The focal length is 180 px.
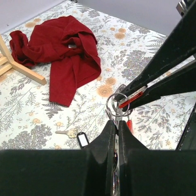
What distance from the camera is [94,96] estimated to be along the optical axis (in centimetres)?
49.1

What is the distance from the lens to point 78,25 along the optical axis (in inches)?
24.56

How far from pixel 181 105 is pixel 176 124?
0.210ft

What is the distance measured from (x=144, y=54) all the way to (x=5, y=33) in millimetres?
543

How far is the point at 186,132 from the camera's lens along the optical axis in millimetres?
407

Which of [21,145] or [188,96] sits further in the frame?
[188,96]

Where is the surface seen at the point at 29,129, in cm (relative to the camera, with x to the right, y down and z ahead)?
(-16.1, 7.5, 43.9)

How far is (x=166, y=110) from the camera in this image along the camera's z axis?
44.9 centimetres

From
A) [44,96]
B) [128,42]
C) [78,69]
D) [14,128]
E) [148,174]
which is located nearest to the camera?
[148,174]

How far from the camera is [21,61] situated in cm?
56.7

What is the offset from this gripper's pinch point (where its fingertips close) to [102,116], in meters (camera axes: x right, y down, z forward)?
(-0.004, 0.028, 0.301)

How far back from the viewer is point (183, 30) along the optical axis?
3.47 inches

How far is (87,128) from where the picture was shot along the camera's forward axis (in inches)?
16.94

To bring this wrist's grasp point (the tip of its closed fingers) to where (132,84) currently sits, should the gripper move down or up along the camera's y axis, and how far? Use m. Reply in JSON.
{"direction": "up", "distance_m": 0.031}

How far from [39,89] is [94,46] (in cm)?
22.2

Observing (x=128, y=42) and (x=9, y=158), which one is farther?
(x=128, y=42)

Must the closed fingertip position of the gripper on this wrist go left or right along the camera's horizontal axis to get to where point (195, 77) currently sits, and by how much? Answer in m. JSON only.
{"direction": "right", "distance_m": 0.039}

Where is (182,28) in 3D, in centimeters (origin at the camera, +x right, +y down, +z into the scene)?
(4.5, -3.7, 8.8)

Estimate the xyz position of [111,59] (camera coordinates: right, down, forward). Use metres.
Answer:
(0.047, -0.127, 0.583)

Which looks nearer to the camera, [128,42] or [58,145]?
[58,145]

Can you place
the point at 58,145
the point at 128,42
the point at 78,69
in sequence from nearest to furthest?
1. the point at 58,145
2. the point at 78,69
3. the point at 128,42

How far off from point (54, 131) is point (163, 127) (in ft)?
0.87

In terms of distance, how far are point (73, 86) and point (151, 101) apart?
399 millimetres

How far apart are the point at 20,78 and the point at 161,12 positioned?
22.44 inches

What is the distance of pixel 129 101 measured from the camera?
13.1 cm

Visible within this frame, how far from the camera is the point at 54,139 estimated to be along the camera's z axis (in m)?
0.42

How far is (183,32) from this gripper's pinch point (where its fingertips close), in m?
0.09
